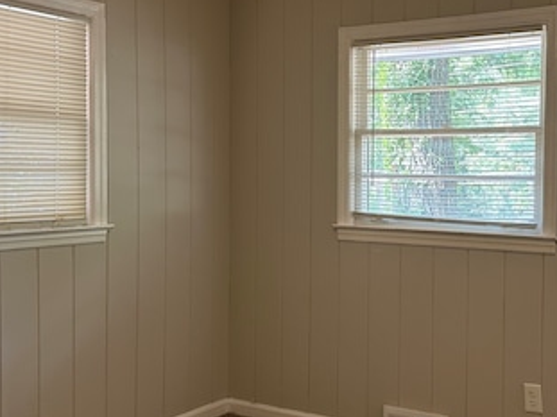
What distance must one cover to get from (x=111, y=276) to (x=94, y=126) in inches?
27.3

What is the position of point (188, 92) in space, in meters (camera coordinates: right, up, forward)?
(-0.44, 0.59, 3.91)

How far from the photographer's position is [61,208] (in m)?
3.42

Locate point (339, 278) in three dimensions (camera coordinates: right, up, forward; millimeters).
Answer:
(311, -351, 3777)

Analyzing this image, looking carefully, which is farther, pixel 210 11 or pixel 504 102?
pixel 210 11

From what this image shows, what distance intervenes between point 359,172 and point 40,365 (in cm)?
167

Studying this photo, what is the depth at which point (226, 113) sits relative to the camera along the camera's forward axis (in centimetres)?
412

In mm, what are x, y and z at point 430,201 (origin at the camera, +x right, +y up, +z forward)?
(720, 34, 3488)

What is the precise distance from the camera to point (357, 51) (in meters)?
3.67

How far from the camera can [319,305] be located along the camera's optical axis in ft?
12.7

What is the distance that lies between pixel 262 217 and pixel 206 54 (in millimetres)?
898

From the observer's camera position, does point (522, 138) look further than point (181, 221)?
No

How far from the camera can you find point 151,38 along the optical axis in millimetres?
3709

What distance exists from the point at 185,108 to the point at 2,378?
59.6 inches

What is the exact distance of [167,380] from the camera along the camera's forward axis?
3.89 meters

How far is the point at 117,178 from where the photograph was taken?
361 cm

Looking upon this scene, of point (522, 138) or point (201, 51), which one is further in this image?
point (201, 51)

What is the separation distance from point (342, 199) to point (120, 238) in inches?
42.1

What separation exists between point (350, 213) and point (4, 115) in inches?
62.8

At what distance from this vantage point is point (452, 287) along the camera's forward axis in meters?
3.41

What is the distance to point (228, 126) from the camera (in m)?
4.13
